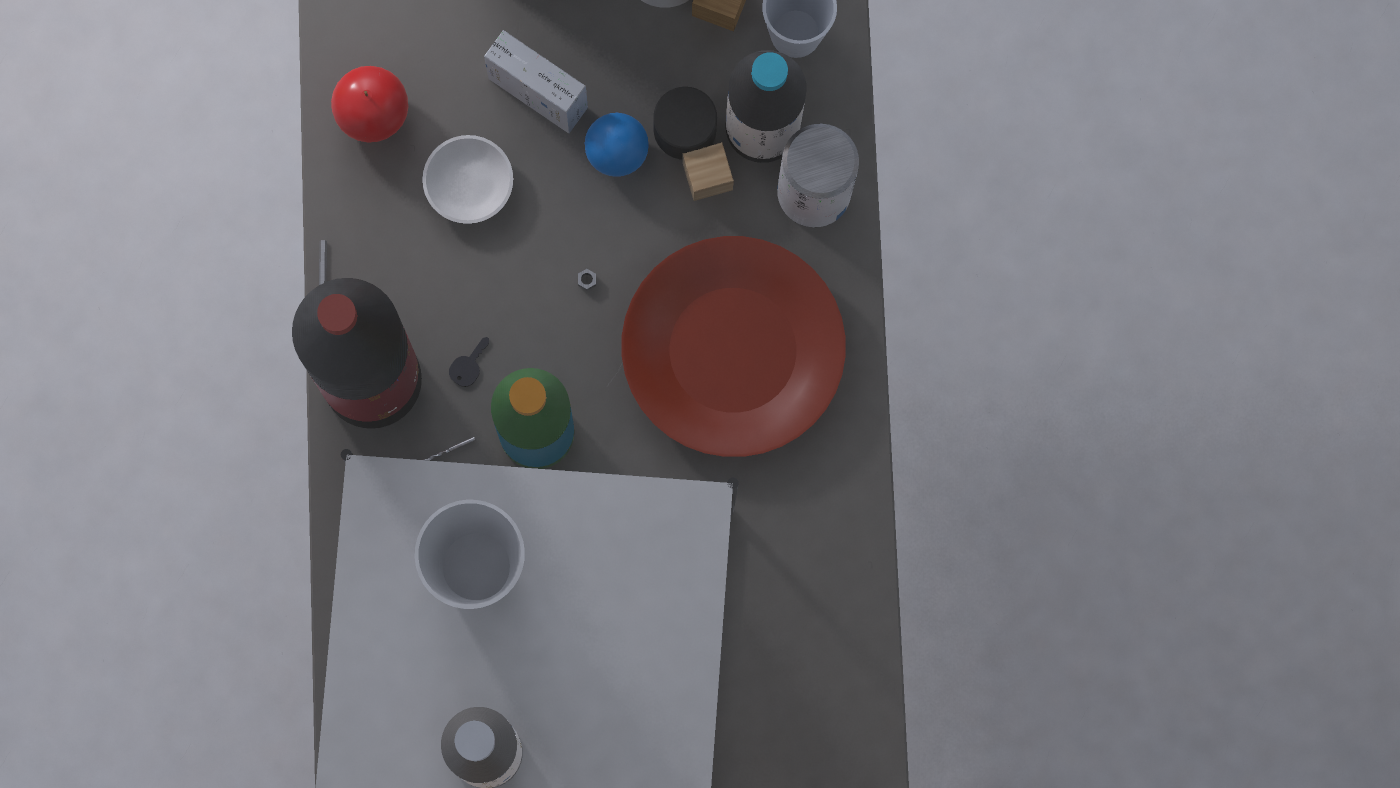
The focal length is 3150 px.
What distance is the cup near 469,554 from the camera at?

8.5 feet

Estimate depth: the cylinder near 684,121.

9.1 feet

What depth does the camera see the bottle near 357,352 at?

8.3 feet

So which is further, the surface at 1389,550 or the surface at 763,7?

the surface at 1389,550

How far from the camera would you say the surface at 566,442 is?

8.9 feet

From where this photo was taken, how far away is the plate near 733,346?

9.2 feet

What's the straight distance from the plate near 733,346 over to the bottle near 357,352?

1.3 feet

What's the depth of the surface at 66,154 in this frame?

11.9 feet

